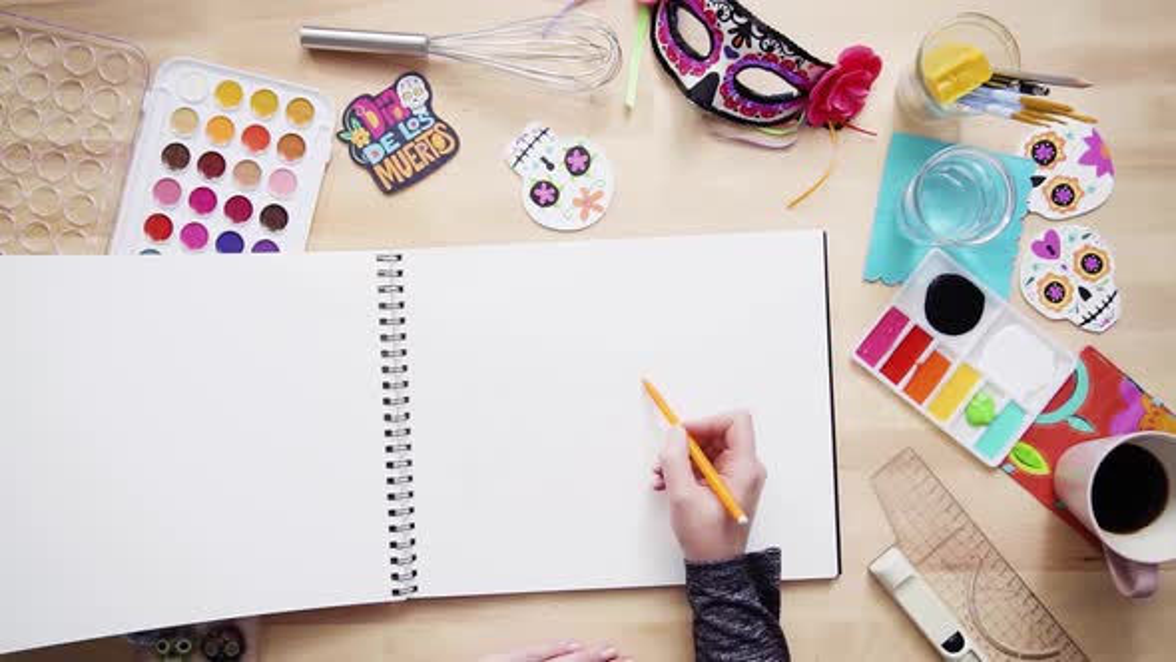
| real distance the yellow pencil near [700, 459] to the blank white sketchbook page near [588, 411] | 10.3 cm. |
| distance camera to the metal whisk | 102.9 cm. |
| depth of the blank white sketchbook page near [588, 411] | 101.2 cm. |
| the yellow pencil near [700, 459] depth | 97.2 cm. |
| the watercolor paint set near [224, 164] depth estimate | 101.8 cm. |
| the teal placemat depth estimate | 102.6 cm. |
